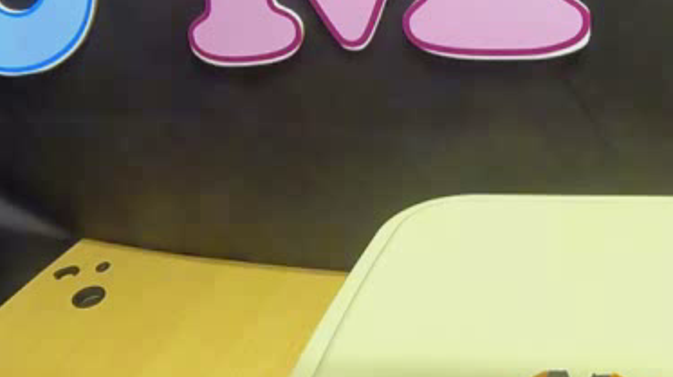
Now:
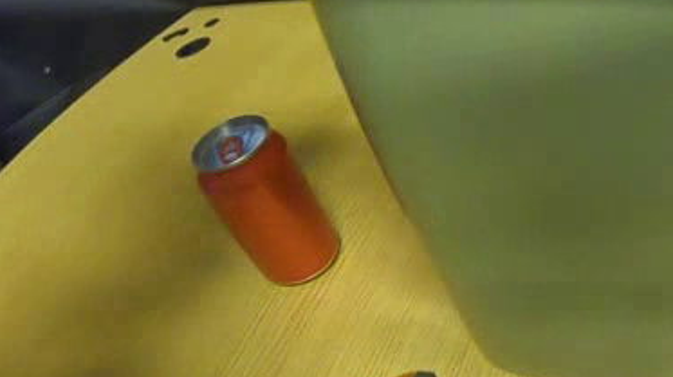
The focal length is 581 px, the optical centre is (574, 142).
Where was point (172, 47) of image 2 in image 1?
[66, 289]
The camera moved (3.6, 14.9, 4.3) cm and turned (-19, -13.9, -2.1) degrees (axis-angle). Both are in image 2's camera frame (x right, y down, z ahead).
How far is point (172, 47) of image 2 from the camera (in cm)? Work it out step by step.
Match in image 1: (66, 289)
Lens distortion: too large to triangulate
Estimated depth ≈ 68.6 cm
